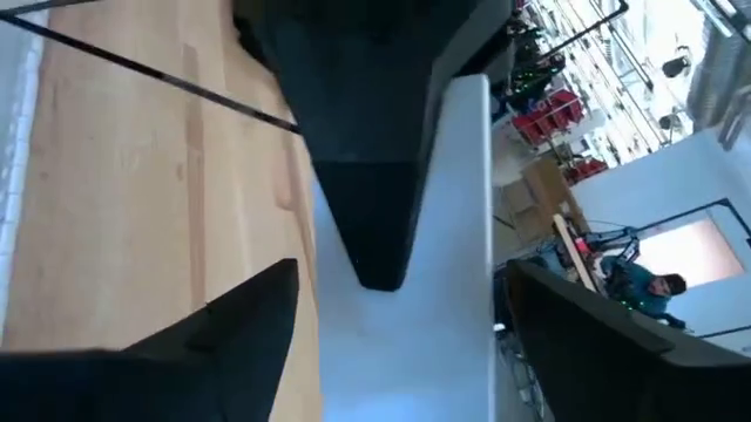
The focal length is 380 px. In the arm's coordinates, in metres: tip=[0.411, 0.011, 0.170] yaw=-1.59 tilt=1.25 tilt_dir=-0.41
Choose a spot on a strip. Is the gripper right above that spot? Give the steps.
Strip: pixel (464, 176)
Going straight down, the gripper lands at: (410, 276)
Offset right in the picture ≈ -0.013 m (as if seen from straight overhead; perspective puts the point's pixel right of the landing spot)
Offset up in the picture ≈ 0.013 m
Picture right, in the arm's axes = (cos(yaw), sin(yaw)) = (cos(-1.59), sin(-1.59)) = (-0.019, -1.000)
Picture up, in the arm's axes = (-sin(yaw), cos(yaw)) = (1.000, -0.019)
Move = offset right × picture right + offset up × picture up = -0.013 × (-0.019, -1.000) + 0.013 × (1.000, -0.019) = (0.013, 0.013) m
Goal = tip + move = (0.411, 0.011) + (0.013, 0.013) = (0.424, 0.024) m
Length of the move = √(0.013² + 0.013²) = 0.018 m
Lined up (within 0.02 m)? 0.018 < 0.02, so yes
